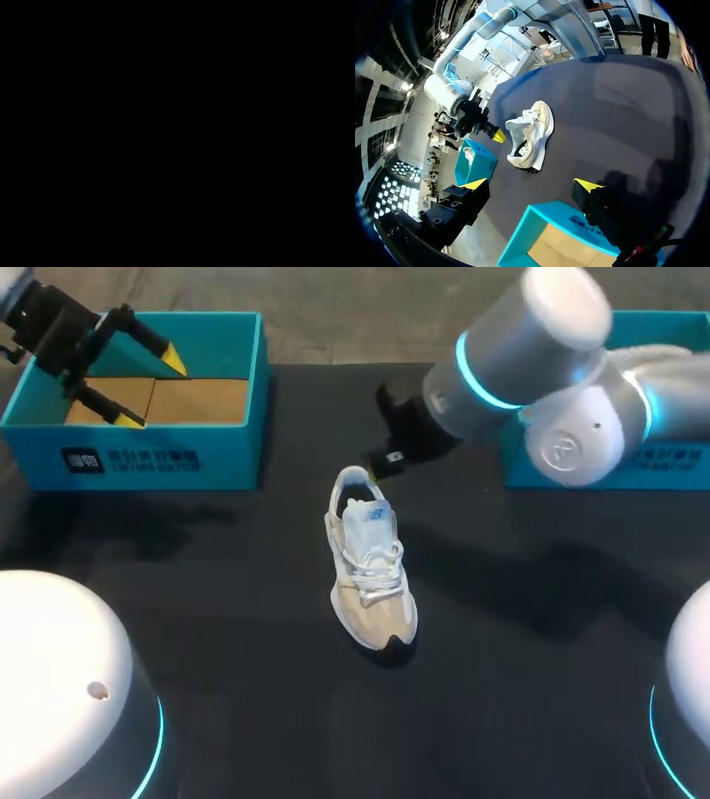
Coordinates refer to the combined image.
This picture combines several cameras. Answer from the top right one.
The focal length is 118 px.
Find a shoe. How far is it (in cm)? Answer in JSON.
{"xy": [531, 136], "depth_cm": 38.5}
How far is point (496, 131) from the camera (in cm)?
35.5
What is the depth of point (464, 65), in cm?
420.7
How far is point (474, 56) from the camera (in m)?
1.53
